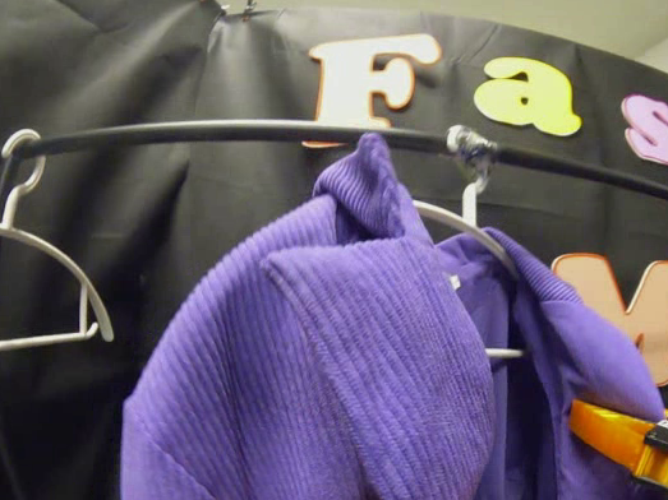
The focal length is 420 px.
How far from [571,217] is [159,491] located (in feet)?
2.458

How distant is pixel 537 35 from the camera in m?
0.789

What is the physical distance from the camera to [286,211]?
70.3 cm

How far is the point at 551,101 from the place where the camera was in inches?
28.19

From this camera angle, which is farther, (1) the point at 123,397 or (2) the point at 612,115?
(2) the point at 612,115

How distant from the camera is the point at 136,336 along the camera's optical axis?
24.67 inches

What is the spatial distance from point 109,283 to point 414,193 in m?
0.522

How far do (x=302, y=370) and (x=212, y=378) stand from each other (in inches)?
1.22

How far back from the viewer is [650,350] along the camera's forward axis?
1.871 ft

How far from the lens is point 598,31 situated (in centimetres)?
158.6

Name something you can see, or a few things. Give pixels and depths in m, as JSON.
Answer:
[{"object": "curved black rail", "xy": [216, 130], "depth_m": 0.271}, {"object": "purple ribbed-knit garment", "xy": [299, 388], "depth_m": 0.131}]

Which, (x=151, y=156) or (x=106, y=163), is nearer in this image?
(x=106, y=163)

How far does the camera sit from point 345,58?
0.769 meters

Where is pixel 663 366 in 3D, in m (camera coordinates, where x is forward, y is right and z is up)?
(0.559, 0.623, -0.232)

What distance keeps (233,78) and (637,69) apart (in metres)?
0.977

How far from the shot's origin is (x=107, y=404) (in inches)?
21.31

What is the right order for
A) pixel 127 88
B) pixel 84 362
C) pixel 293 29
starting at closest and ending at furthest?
pixel 84 362
pixel 127 88
pixel 293 29

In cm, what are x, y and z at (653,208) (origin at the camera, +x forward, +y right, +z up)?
(64.0, 63.0, 12.9)
